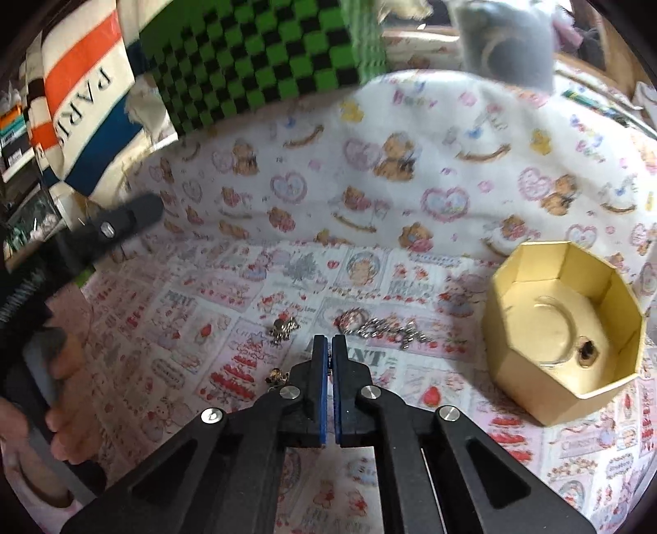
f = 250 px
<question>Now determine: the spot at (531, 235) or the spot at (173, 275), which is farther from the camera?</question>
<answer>The spot at (173, 275)</answer>
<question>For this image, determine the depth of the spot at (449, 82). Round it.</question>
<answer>11 centimeters</answer>
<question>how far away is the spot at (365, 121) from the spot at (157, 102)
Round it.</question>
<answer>24 centimeters</answer>
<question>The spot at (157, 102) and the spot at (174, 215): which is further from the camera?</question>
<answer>The spot at (174, 215)</answer>
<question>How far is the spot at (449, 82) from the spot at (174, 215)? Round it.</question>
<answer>35 centimeters</answer>
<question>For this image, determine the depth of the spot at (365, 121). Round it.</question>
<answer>15 centimeters</answer>
